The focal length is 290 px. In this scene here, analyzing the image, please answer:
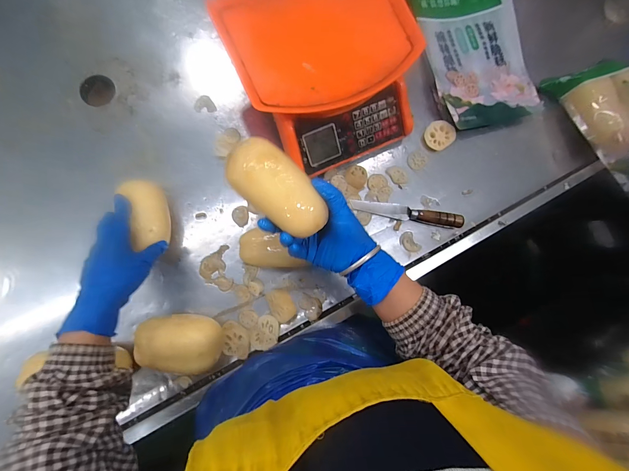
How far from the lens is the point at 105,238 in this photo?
382 millimetres

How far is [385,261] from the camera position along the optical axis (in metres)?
0.36

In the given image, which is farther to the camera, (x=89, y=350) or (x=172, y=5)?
(x=172, y=5)

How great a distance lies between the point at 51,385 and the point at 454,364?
1.323 feet

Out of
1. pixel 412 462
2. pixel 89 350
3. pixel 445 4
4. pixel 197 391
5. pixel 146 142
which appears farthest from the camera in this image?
pixel 445 4

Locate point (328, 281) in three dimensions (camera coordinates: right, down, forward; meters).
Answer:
(0.025, 0.081, 0.510)

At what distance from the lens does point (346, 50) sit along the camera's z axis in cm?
44.2

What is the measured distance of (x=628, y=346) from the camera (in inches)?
22.05

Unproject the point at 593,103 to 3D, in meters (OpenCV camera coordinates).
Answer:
(0.542, -0.258, 0.564)

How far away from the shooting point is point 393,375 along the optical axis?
223 millimetres

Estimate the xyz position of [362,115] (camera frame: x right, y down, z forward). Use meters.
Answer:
(0.081, -0.204, 0.490)

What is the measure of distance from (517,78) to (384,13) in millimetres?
325

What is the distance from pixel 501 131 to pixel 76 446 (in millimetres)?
790

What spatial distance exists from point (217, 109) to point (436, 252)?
479 millimetres

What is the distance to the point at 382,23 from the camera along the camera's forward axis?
452mm

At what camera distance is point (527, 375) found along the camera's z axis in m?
0.29

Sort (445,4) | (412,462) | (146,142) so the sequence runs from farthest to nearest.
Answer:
(445,4) → (146,142) → (412,462)

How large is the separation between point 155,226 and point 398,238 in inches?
16.02

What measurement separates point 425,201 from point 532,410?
1.219 ft

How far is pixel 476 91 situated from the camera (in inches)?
22.39

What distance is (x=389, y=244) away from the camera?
535 mm

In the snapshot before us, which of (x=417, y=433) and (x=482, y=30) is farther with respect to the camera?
(x=482, y=30)

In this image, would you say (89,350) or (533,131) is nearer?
(89,350)
